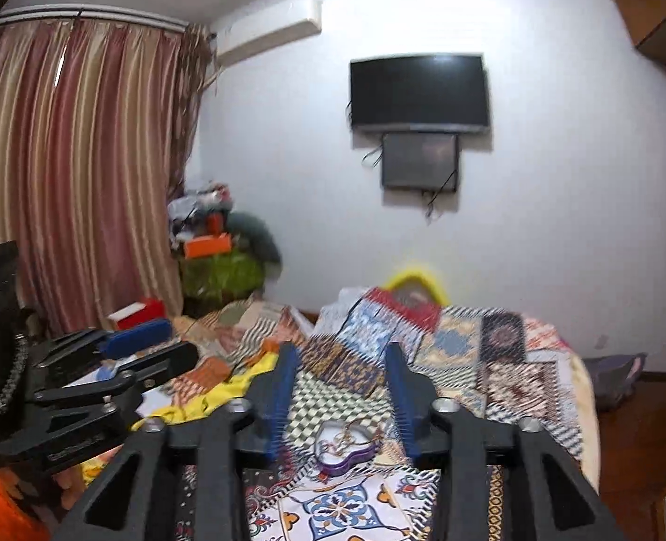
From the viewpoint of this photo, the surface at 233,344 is 1.09 metres away.
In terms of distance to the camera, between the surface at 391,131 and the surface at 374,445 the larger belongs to the surface at 391,131.
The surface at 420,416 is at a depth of 0.07 metres.
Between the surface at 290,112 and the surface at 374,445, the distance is 1.81 metres.
